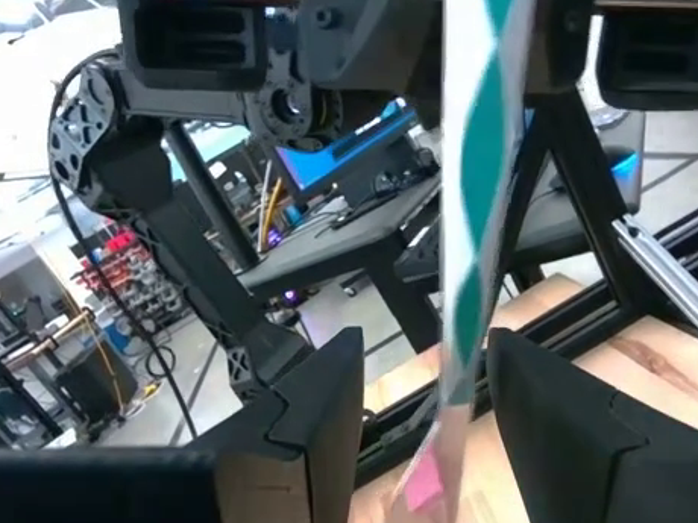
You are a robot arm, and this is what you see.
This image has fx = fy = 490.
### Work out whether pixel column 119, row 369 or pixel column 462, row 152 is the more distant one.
pixel column 119, row 369

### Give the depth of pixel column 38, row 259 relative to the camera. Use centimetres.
413.8

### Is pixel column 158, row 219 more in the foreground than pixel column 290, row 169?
Yes

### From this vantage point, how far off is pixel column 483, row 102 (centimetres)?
7.4

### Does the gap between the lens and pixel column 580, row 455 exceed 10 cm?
No

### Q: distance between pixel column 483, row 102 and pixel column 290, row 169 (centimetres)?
69.6

